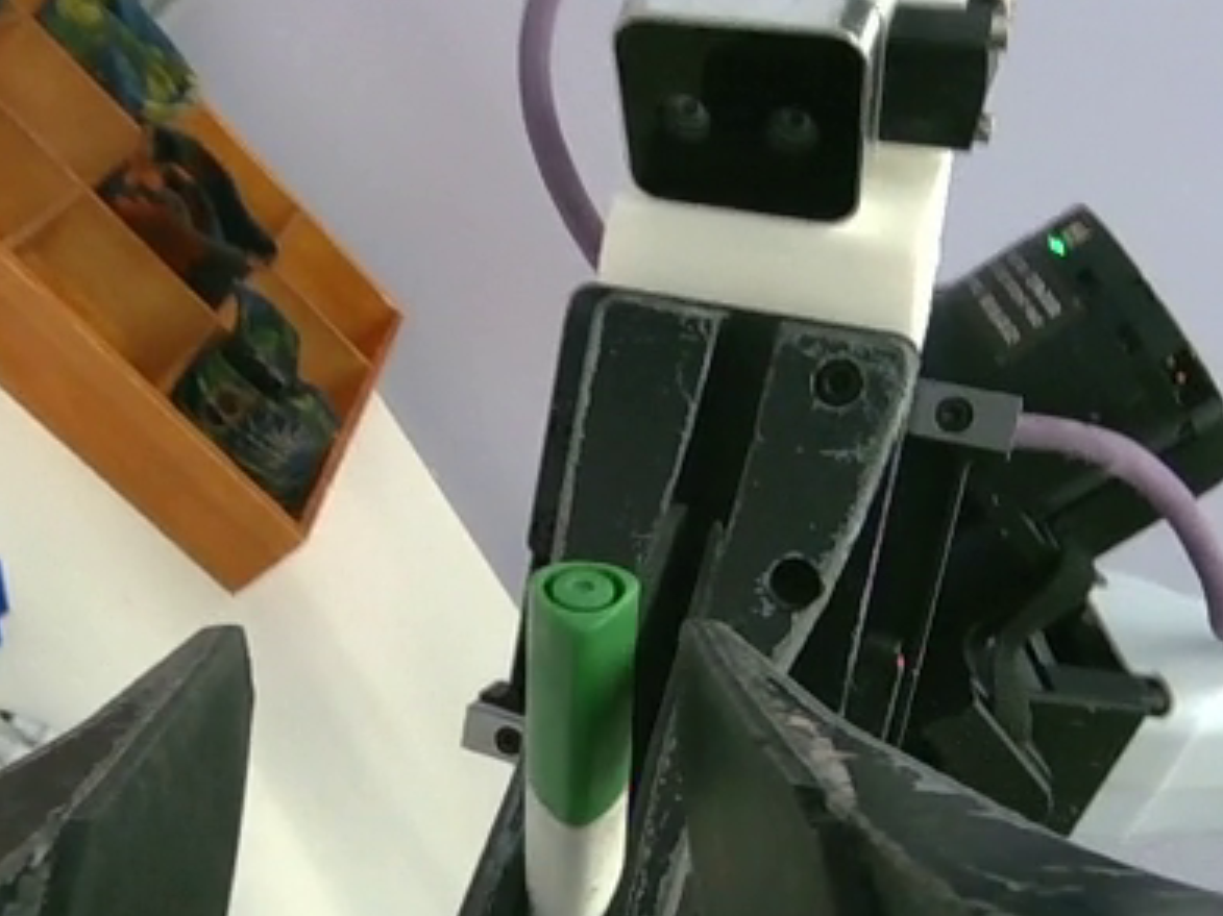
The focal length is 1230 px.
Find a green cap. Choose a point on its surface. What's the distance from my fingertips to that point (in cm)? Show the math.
Where the fingertips would meet: at (459, 646), depth ≈ 14.9 cm
Green cap: at (580, 608), depth ≈ 13.2 cm
Ahead = object depth − fingertip depth = 13.2 − 14.9 = -1.7 cm
Right of the fingertips ≈ 1.3 cm
Down from the fingertips ≈ -0.6 cm
Straight-line distance = √(ahead² + right² + down²) = √((-1.7)² + 1.3² + (-0.6)²) = 2.2 cm
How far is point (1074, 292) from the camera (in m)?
0.26
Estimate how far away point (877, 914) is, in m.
0.07
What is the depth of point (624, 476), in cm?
19.6
